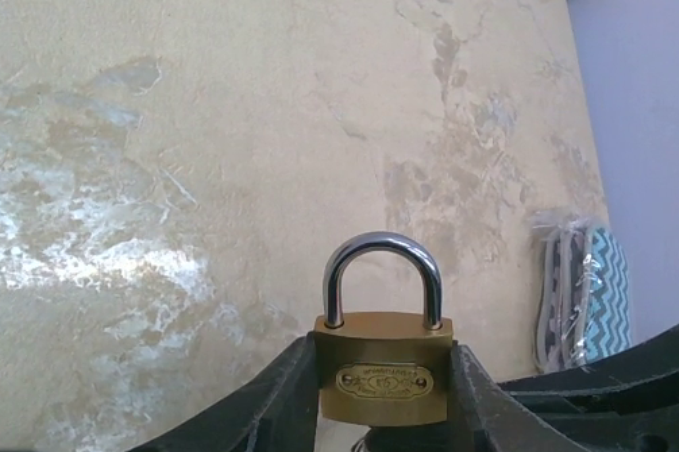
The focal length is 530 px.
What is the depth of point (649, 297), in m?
0.66
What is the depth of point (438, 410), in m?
0.15
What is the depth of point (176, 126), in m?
0.24
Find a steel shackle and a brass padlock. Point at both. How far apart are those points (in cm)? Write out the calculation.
Steel shackle: at (374, 240), depth ≈ 13.2 cm
Brass padlock: at (384, 360), depth ≈ 14.0 cm
Difference in the image plane ≈ 3.1 cm
Depth difference = 14.0 - 13.2 = 0.8 cm
Straight-line distance = √(difference in the image plane² + depth difference²) = √(3.1² + 0.8²) = 3.2 cm
